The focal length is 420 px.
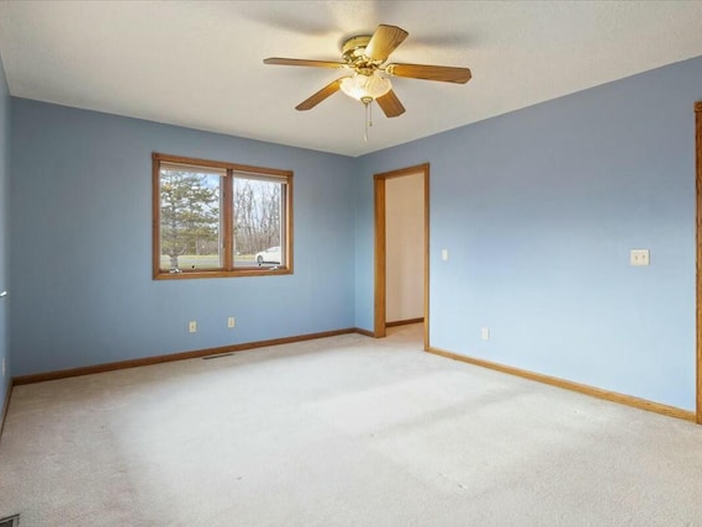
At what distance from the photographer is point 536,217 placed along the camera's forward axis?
3.67 m

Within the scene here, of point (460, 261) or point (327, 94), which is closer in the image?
point (327, 94)

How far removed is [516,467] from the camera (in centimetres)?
216

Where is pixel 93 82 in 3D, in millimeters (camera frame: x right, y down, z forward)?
(-1937, -1363, 3198)

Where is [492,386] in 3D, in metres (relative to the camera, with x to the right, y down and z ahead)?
(1.17, 1.02, 3.46)

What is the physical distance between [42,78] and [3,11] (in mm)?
960

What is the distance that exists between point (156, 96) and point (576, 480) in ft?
12.8

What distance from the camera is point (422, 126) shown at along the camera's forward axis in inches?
170

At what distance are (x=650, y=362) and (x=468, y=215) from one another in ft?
6.54

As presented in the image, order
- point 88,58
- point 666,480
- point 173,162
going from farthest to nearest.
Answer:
point 173,162 → point 88,58 → point 666,480

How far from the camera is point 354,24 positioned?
2.36 m

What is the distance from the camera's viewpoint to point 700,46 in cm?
257

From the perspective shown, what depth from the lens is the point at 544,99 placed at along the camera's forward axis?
3517mm

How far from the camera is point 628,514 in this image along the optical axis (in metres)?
1.77

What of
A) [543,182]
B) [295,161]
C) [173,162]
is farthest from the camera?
[295,161]

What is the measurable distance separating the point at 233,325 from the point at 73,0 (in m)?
3.27

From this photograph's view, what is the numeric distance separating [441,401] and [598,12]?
2598 mm

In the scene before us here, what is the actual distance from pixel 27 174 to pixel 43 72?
3.20 ft

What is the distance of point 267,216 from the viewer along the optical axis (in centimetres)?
508

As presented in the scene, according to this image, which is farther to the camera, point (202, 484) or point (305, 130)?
point (305, 130)

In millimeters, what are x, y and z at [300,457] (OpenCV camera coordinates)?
(-274, 1050, 2288)

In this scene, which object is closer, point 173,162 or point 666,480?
point 666,480

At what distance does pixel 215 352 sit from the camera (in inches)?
181
